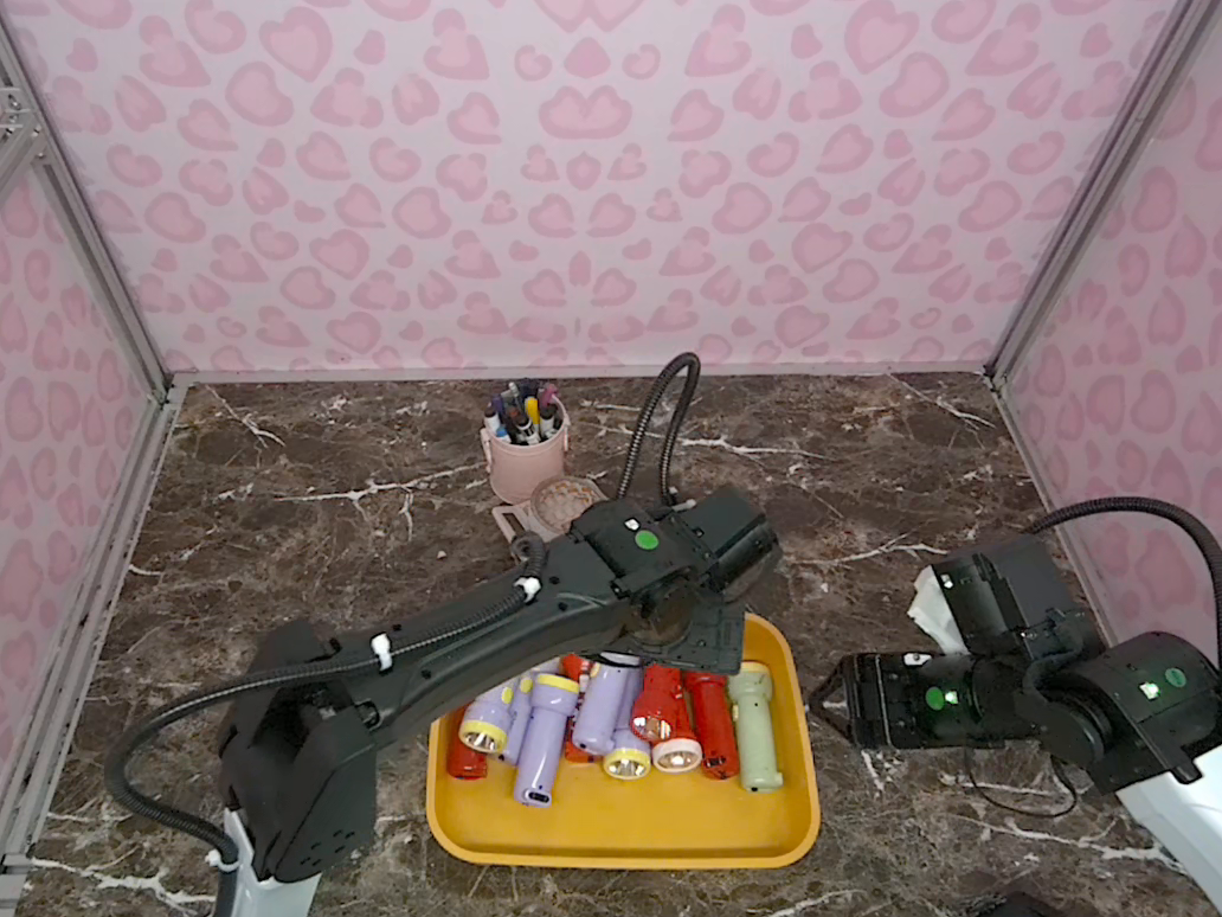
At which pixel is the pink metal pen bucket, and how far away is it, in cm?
(521, 475), 103.7 cm
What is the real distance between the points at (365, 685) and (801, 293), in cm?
89.0
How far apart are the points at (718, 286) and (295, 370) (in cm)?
60.1
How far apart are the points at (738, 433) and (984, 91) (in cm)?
47.4
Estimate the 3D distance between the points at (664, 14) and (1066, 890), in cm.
92.4
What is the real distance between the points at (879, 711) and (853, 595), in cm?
40.7
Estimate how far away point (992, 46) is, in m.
0.928
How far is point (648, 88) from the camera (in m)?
0.962
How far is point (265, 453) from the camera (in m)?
1.151
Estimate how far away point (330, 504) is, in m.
1.102
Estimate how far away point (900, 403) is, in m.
1.194
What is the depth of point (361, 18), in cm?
90.4
